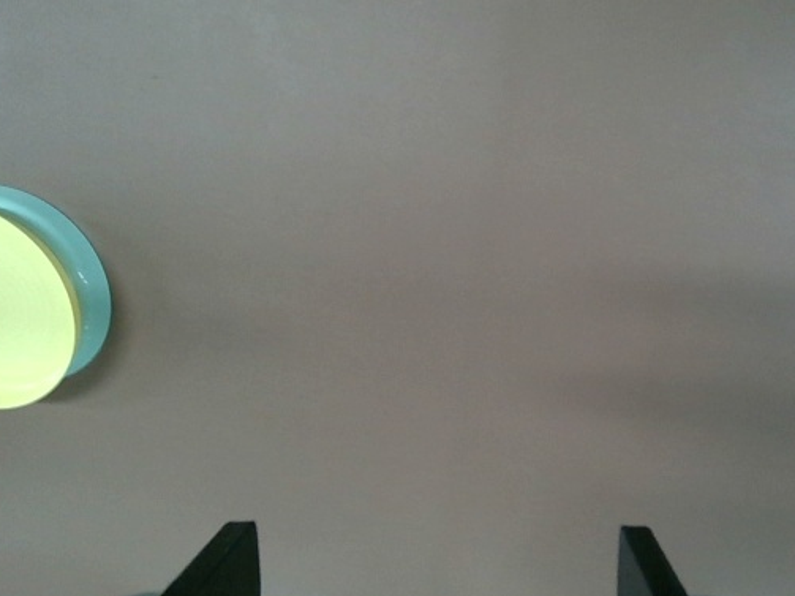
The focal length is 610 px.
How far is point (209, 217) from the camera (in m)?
0.52
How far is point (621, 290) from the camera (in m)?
0.52
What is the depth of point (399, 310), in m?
0.54
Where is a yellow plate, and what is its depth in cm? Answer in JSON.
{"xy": [11, 310], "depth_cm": 52.4}
